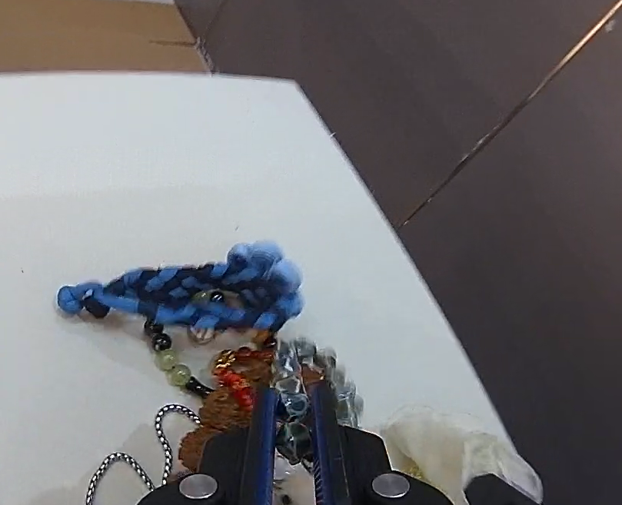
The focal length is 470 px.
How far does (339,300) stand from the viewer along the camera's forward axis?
0.804 feet

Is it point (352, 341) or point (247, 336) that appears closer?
point (247, 336)

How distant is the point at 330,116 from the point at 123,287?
725 millimetres

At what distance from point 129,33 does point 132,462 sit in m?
1.188

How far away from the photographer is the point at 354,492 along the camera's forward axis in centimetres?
7.9

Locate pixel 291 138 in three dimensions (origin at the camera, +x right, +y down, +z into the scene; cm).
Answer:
(-1.2, -7.5, 30.6)

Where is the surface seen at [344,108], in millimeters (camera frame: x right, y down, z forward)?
(60, -256, 814)

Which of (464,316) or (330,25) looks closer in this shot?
(464,316)

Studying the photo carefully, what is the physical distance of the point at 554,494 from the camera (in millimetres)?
553

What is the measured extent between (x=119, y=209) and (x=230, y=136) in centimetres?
9.5

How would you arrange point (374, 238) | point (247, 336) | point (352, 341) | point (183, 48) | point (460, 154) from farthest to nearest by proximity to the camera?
point (183, 48), point (460, 154), point (374, 238), point (352, 341), point (247, 336)

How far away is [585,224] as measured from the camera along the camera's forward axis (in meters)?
0.521

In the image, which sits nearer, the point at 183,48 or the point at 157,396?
the point at 157,396

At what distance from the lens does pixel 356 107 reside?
79.1cm

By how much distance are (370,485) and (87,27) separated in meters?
1.245

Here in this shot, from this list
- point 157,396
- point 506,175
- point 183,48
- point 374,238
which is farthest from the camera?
point 183,48

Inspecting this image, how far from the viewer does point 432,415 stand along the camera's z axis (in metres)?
0.189

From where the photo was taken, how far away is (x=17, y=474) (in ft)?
0.405

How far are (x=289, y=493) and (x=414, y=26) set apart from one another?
2.335 feet

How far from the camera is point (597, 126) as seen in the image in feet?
1.621

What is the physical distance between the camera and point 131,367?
0.170 metres

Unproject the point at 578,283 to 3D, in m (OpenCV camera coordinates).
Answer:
(0.342, 0.035, 0.534)

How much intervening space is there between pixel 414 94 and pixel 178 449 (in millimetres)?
661
